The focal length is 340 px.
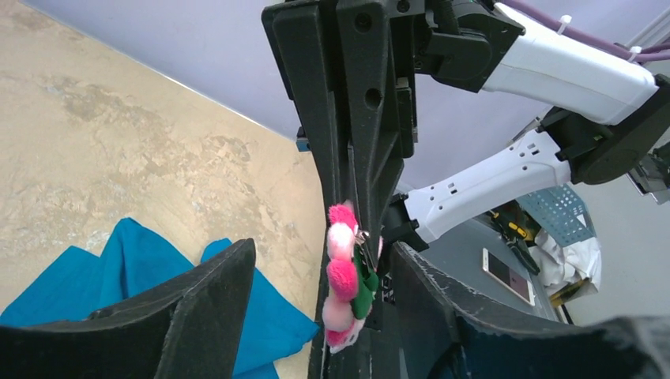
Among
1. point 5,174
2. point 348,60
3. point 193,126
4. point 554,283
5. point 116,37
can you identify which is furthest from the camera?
point 554,283

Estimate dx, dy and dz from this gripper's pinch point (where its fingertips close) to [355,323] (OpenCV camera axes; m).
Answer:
(0.015, 0.037, 0.010)

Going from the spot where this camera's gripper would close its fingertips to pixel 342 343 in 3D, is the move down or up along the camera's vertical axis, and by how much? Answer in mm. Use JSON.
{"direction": "down", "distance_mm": 47}

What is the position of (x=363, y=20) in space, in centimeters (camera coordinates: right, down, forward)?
(1.1, -7.6, 15.1)

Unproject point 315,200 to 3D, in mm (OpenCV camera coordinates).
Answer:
(-43, 18, 625)

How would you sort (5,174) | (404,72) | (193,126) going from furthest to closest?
(193,126) → (5,174) → (404,72)

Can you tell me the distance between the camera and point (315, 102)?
0.548 feet

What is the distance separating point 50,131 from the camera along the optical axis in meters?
0.438

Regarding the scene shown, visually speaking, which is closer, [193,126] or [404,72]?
[404,72]

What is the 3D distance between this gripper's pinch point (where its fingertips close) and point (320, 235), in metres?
0.433

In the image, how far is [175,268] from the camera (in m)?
0.337

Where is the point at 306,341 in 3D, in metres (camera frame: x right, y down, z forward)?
(-0.039, 0.183, 0.413)

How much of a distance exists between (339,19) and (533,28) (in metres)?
0.209

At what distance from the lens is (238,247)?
0.127 meters

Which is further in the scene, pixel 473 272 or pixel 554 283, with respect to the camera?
pixel 554 283

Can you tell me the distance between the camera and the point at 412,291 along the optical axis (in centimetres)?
10.5

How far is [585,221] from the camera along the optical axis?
942 millimetres

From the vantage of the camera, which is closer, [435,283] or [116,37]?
[435,283]

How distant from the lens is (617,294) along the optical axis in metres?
2.022

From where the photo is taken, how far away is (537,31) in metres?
0.276

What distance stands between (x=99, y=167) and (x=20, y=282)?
0.167m

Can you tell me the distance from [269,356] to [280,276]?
0.129 metres

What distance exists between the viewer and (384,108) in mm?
188

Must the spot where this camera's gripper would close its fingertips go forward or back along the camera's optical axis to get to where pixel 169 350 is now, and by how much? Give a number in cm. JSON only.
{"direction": "back", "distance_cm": 7.6}

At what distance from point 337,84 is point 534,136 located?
342mm

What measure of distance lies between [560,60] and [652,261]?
2.359m

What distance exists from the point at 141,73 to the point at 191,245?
35.2 cm
